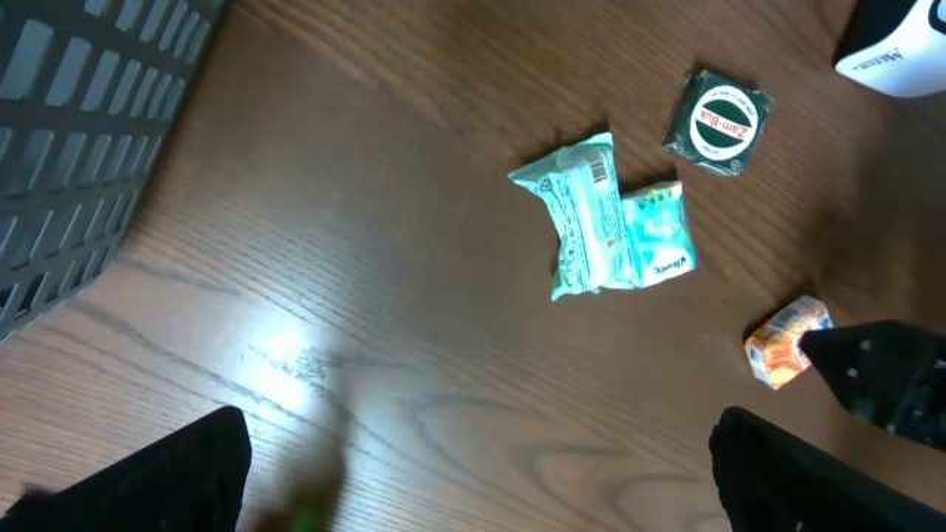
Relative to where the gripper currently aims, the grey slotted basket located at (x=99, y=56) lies 6.2 inches left and 2.5 inches up.
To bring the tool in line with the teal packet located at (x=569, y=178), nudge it right.
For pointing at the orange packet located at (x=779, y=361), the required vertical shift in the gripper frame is down.
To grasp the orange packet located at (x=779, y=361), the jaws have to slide right.
